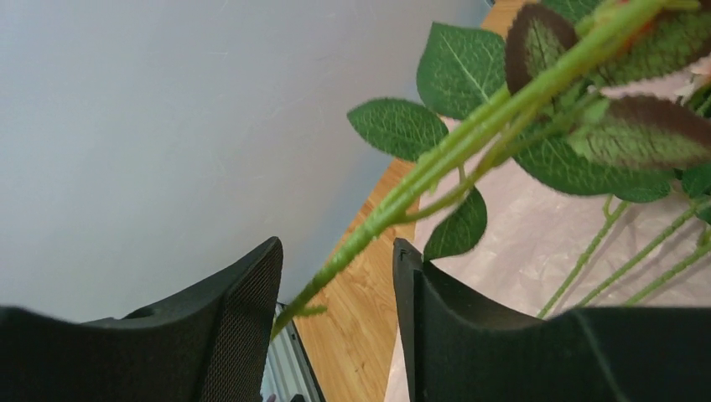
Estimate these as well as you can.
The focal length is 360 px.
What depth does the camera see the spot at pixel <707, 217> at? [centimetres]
25.8 cm
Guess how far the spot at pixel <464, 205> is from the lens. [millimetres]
107 mm
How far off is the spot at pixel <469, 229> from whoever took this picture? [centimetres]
10.8 cm
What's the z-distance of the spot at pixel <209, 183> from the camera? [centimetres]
58.7 cm
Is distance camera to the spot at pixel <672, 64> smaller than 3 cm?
no
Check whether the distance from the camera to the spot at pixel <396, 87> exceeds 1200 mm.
no
